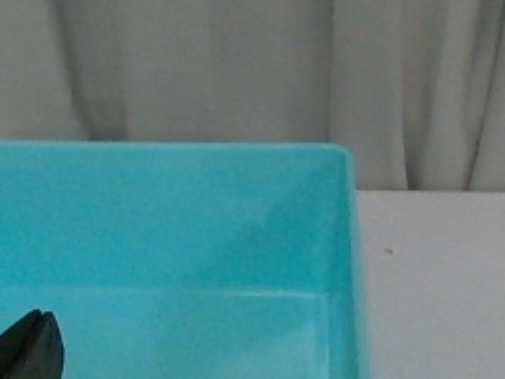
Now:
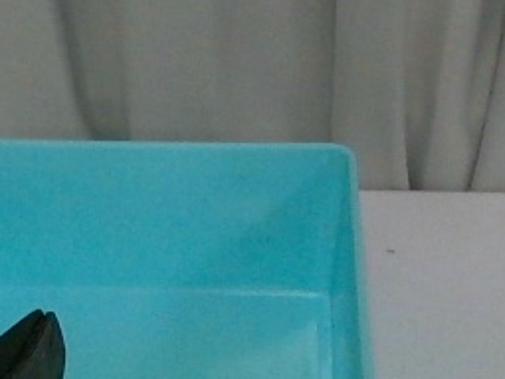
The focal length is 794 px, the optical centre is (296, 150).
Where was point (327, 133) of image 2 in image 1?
[325, 133]
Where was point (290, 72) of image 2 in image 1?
[287, 72]
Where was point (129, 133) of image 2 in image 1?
[126, 134]
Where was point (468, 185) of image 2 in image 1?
[466, 185]
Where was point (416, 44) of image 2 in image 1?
[414, 44]
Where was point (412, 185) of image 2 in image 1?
[411, 185]
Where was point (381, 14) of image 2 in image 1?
[378, 14]
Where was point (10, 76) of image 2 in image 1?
[8, 77]
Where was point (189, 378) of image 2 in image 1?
[186, 378]
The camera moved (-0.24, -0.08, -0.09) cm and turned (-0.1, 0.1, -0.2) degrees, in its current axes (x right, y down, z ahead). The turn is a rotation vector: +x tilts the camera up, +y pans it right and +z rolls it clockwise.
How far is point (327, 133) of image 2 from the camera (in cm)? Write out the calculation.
Same point in image 1: (325, 133)
Lens distortion: small
With the camera's turn undone = (325, 133) rotated by (0.1, -0.1, 0.2) degrees = (324, 132)
Parallax in x = 324 - 327 = -3 px, too small to triangulate
Estimated depth: about 55.6 cm
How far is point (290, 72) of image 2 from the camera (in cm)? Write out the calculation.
Same point in image 1: (287, 72)
Lens distortion: small
With the camera's turn undone = (287, 72) rotated by (0.1, -0.1, 0.2) degrees = (286, 71)
Parallax in x = 286 - 290 = -4 px, too small to triangulate
Estimated depth: about 52.7 cm
